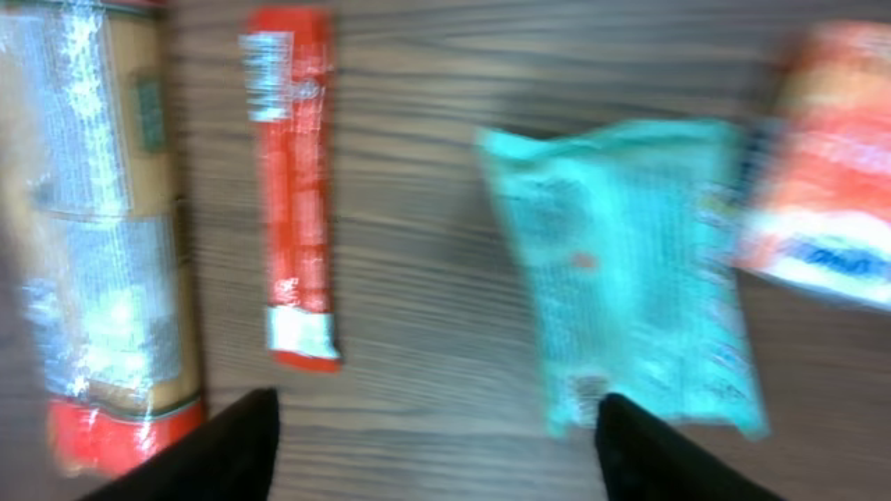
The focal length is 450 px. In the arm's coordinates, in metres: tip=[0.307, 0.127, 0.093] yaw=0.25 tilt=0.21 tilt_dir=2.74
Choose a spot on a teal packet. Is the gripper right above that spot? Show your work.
Teal packet: at (614, 195)
Going straight down, the gripper lands at: (482, 261)
Gap right in the image ≈ 0.047 m
Gap up in the image ≈ 0.032 m
Image right, in the arm's axes = (cos(yaw), sin(yaw)) = (cos(0.25), sin(0.25)) = (0.969, 0.247)
Image up, in the arm's axes = (-sin(yaw), cos(yaw)) = (-0.247, 0.969)
Move = gap right · image right + gap up · image up = 0.047 · (0.969, 0.247) + 0.032 · (-0.247, 0.969) = (0.038, 0.043) m
Target = tip + move = (0.307, 0.127) + (0.038, 0.043) = (0.345, 0.170) m
Distance to move = √(0.038² + 0.043²) = 0.057 m
Lined up (within 0.02 m)? 0.057 ≥ 0.02, so no
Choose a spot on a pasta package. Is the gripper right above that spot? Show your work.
Pasta package: at (91, 203)
Going straight down, the gripper lands at: (482, 261)
Gap right in the image ≈ -0.159 m
Gap up in the image ≈ 0.024 m
Image right, in the arm's axes = (cos(yaw), sin(yaw)) = (cos(0.25), sin(0.25)) = (0.969, 0.247)
Image up, in the arm's axes = (-sin(yaw), cos(yaw)) = (-0.247, 0.969)
Move = gap right · image right + gap up · image up = -0.159 · (0.969, 0.247) + 0.024 · (-0.247, 0.969) = (-0.160, -0.016) m
Target = tip + move = (0.307, 0.127) + (-0.160, -0.016) = (0.147, 0.111) m
Distance to move = √((-0.160)² + (-0.016)²) = 0.161 m
Lined up (within 0.02 m)? 0.161 ≥ 0.02, so no
